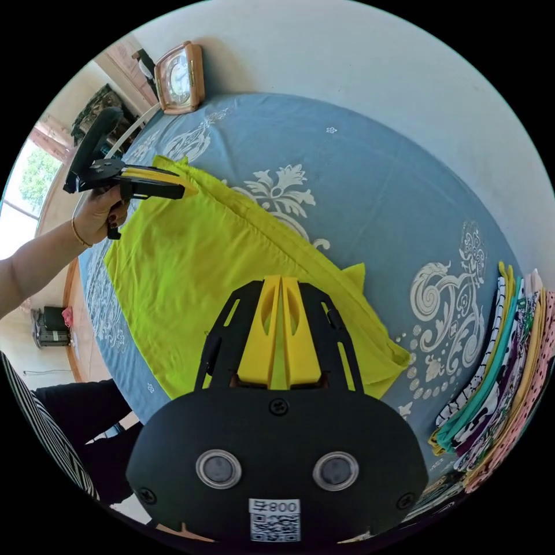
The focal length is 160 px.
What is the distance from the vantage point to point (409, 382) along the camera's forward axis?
0.174 m

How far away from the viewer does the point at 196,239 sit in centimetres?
26.2

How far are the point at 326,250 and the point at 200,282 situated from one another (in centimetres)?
20.5

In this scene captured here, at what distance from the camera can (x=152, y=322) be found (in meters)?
0.260

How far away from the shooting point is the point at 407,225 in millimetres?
205

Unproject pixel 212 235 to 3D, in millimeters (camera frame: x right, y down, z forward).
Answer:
(-115, -80, 257)

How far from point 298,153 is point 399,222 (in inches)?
8.82

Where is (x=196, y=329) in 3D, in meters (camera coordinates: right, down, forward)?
(-0.136, 0.078, 0.240)

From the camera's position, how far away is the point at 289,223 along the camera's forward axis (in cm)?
24.0

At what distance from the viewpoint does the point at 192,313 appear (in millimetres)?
245

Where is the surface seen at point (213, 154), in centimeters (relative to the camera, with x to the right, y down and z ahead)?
(-15.6, -30.1, 29.4)

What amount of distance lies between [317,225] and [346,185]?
0.093m

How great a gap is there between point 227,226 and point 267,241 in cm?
7.8

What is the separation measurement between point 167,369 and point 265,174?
40.8cm

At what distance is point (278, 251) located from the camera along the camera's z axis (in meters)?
0.229

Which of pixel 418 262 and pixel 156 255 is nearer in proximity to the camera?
pixel 418 262

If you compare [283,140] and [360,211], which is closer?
[360,211]

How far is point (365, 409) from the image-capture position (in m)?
0.042

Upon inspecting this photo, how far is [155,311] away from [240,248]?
0.215 metres

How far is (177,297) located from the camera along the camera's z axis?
0.255m

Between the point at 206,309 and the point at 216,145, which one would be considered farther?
the point at 216,145
